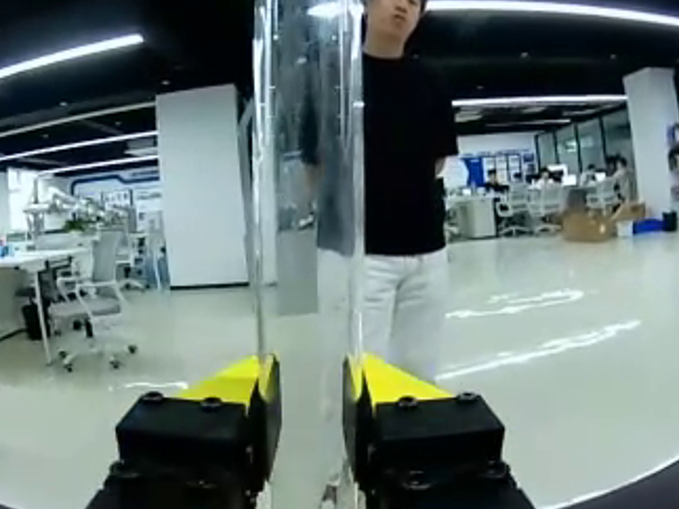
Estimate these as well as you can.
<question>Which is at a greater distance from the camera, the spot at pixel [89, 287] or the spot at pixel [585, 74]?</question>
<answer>the spot at pixel [585, 74]</answer>
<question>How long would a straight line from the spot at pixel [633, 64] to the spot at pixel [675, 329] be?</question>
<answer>14.6 feet</answer>
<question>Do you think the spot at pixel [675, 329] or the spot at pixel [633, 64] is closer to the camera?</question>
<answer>the spot at pixel [675, 329]</answer>
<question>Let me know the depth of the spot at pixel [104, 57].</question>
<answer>12.8 feet</answer>
